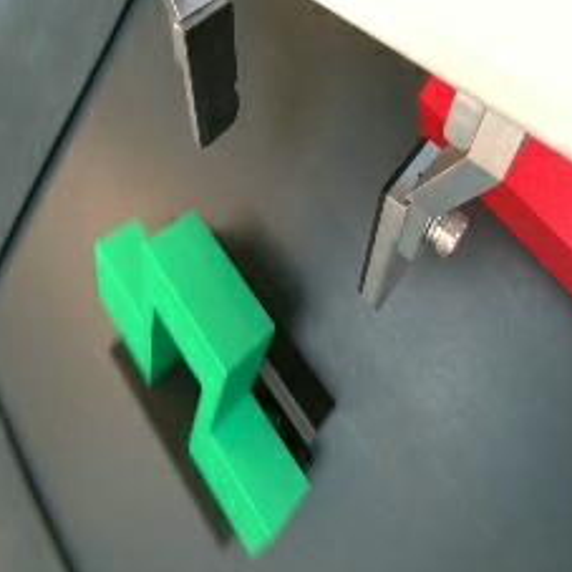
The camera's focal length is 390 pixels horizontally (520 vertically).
Question: By how much does the camera's distance to the spot at pixel 248,197 exceed its distance to the spot at pixel 490,253? Tell me briefly.
Answer: 0.047 m.

Question: By how much does the camera's distance to the spot at pixel 263,223 exceed its distance to the spot at pixel 497,230? Tell me briefly.
Answer: 0.044 m.

Question: By how much does the camera's distance to the spot at pixel 139,212 exceed its distance to the spot at pixel 298,165? Tell me briefly.
Answer: 0.040 m.

